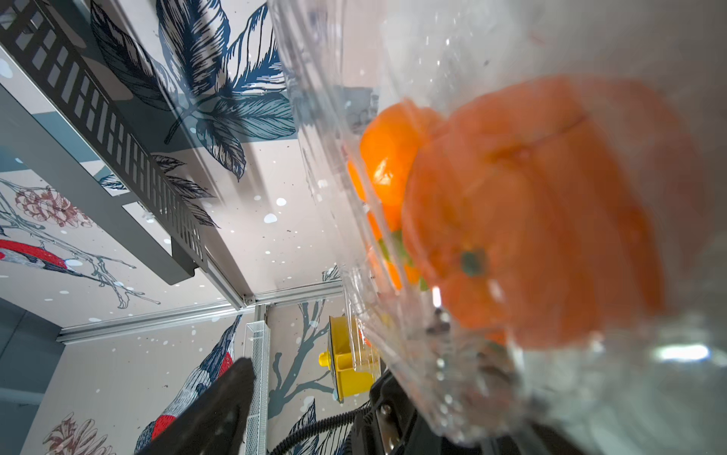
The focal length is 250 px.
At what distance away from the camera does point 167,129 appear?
1.391 ft

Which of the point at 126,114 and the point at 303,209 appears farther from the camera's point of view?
the point at 303,209

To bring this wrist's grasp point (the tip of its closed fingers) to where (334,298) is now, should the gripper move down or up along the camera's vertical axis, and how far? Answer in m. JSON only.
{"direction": "down", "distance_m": 0.193}

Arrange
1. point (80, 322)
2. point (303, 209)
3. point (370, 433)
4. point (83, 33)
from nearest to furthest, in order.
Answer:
point (370, 433) → point (83, 33) → point (303, 209) → point (80, 322)

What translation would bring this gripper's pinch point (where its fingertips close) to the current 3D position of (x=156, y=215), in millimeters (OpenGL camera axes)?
(-280, 63, -252)

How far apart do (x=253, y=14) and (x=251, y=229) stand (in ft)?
1.400

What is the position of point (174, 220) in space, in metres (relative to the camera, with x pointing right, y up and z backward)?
(-0.295, 0.005, -0.401)

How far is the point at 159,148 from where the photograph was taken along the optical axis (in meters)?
0.445

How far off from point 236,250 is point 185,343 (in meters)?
0.373

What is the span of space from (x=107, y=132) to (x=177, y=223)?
5.91 inches

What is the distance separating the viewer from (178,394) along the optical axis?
2.377 feet

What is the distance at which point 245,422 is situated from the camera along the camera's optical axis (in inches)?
3.55

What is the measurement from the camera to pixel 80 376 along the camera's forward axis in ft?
2.417

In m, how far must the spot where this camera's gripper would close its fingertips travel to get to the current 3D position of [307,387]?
0.776

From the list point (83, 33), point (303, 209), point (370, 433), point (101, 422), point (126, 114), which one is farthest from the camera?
point (101, 422)

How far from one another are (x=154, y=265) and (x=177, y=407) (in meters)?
0.551

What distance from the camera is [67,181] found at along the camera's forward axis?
26.8 centimetres

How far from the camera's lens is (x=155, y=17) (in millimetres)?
319

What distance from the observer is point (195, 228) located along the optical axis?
0.492 meters

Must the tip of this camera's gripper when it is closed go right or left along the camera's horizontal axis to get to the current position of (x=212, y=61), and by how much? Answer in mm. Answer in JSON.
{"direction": "left", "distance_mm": 214}

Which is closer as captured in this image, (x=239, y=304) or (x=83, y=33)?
(x=83, y=33)

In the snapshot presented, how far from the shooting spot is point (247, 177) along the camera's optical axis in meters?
0.522

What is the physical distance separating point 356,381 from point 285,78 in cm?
54.8

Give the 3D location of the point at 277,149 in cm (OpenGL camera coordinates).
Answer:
(-15.9, 13.3, -48.6)

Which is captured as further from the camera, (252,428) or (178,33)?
(252,428)

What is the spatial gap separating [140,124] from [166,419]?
72.5 centimetres

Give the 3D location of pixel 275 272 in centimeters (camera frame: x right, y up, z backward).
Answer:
(-26.8, -13.7, -79.1)
